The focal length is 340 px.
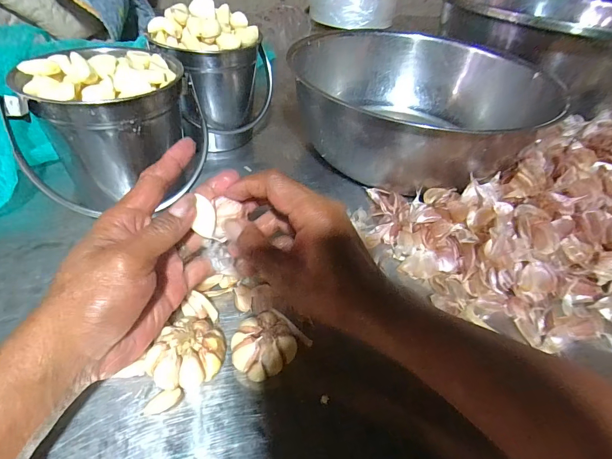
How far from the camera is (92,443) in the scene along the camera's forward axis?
21.7cm

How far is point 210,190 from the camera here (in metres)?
0.259

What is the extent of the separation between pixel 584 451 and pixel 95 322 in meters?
0.276

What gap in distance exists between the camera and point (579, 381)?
197 millimetres

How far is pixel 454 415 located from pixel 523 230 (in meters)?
0.177

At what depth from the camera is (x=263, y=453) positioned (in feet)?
0.729

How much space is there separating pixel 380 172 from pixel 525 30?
1.318ft

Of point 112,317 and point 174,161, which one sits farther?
point 174,161

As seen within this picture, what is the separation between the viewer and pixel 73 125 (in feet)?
0.955

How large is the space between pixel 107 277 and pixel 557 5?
92.8 centimetres

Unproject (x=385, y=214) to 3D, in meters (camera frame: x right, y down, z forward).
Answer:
(0.088, -0.017, 0.379)

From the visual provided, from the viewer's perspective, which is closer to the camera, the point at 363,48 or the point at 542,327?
the point at 542,327

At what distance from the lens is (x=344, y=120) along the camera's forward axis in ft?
1.349

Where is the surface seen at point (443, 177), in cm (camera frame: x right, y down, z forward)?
(14.8, -5.6, 37.0)

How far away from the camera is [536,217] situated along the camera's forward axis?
0.305m

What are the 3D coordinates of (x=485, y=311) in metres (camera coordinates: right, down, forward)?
(0.157, 0.072, 0.301)

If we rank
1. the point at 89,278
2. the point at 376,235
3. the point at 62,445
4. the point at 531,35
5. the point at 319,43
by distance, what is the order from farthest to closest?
1. the point at 531,35
2. the point at 319,43
3. the point at 376,235
4. the point at 62,445
5. the point at 89,278

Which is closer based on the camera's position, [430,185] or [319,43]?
[430,185]

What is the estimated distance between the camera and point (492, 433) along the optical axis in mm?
217

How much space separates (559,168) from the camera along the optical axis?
371 millimetres

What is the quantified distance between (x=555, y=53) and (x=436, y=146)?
365 millimetres

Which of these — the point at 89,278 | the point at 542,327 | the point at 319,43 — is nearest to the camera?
the point at 89,278

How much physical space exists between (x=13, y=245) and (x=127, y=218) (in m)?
0.192
